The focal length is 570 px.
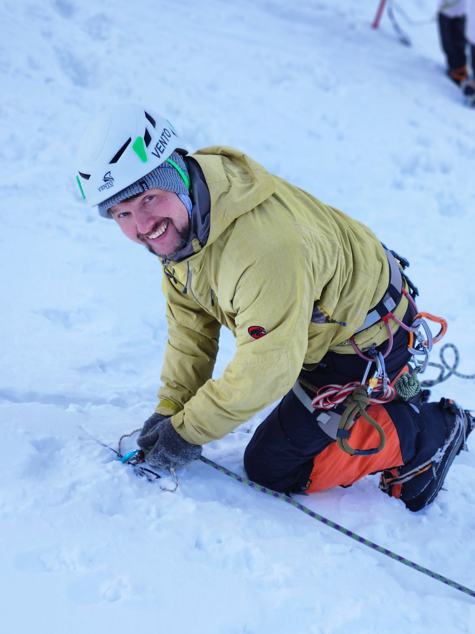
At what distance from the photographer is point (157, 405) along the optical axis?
268cm

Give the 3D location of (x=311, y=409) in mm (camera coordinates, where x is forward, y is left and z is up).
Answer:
(2318, -301, -377)

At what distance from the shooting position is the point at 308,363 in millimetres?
2366

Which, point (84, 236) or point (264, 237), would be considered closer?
point (264, 237)

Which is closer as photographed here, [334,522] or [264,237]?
[264,237]

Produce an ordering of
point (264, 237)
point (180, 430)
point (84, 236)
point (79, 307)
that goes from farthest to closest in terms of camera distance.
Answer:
point (84, 236) > point (79, 307) > point (180, 430) > point (264, 237)

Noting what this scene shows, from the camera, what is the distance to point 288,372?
73.0 inches

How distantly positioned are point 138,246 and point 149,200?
7.26 ft

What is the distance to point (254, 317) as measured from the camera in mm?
1788

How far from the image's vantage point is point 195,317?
2334 mm

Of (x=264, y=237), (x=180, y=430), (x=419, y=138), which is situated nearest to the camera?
(x=264, y=237)

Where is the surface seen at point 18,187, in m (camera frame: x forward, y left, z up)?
(4.04, 1.55, 0.92)

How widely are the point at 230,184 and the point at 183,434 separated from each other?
923mm

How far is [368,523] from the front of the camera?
2.28m

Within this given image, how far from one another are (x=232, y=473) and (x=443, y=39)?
20.9 feet

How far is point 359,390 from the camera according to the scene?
88.5 inches

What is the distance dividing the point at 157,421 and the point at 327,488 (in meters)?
0.78

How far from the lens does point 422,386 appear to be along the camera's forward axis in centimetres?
294

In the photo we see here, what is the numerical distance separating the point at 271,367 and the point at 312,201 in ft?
2.11

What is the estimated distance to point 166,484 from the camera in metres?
2.15

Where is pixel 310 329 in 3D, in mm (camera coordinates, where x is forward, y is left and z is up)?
(2065, -264, -46)

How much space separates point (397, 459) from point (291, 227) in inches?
45.6

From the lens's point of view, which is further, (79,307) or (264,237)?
(79,307)
